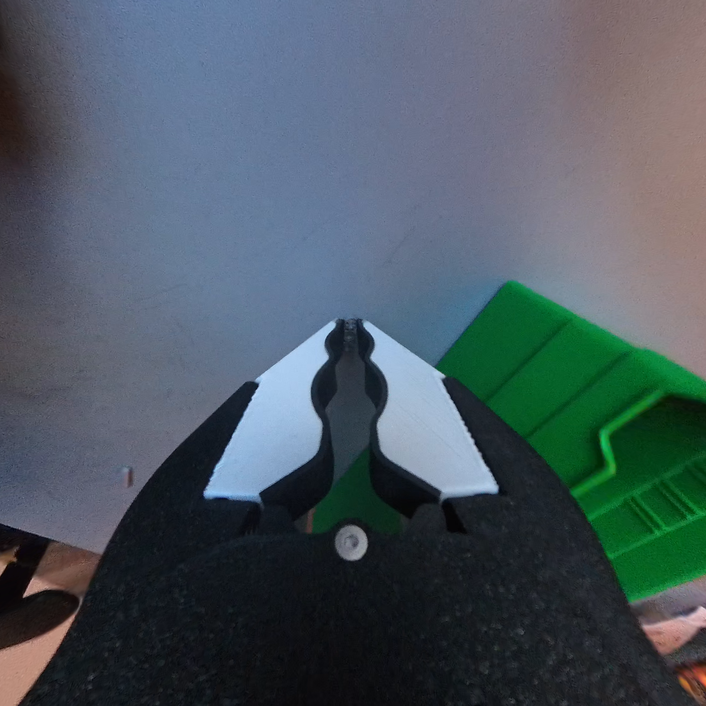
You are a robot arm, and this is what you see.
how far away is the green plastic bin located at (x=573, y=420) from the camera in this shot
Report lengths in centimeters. 10.3
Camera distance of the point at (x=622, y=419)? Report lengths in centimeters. 9.0
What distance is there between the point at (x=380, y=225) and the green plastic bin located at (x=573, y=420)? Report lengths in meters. 0.109
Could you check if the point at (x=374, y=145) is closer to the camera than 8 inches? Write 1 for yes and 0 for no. 1
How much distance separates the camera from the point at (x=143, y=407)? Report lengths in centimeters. 18.2
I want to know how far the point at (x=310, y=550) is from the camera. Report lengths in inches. 2.0
